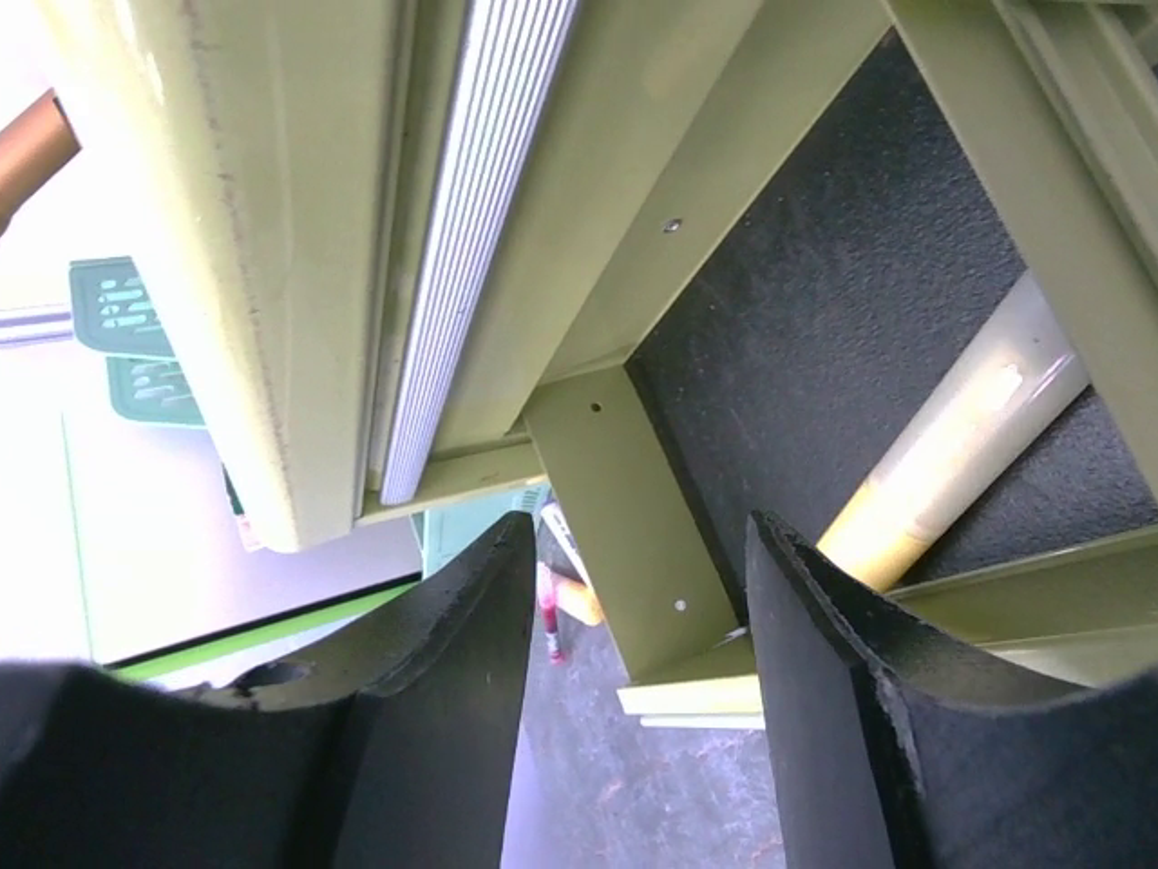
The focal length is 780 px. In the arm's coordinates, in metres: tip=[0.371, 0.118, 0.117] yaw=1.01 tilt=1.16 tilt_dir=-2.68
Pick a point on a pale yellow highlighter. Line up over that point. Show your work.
Pale yellow highlighter: pixel (952, 444)
Where the gripper would land: (939, 451)
Offset right in the image ≈ 0.003 m
Offset up in the image ≈ 0.003 m
Image right, in the arm's axes = (cos(yaw), sin(yaw)) = (cos(1.01), sin(1.01)) = (0.532, 0.847)
Image up, in the arm's axes = (-sin(yaw), cos(yaw)) = (-0.847, 0.532)
Move = offset right × image right + offset up × image up = 0.003 × (0.532, 0.847) + 0.003 × (-0.847, 0.532) = (-0.001, 0.004) m
New position = tip + move = (0.371, 0.118) + (-0.001, 0.004) = (0.370, 0.122) m
Length of the move = √((-0.001)² + 0.004²) = 0.004 m
Lined up already (within 0.02 m)? 0.004 < 0.02, so yes
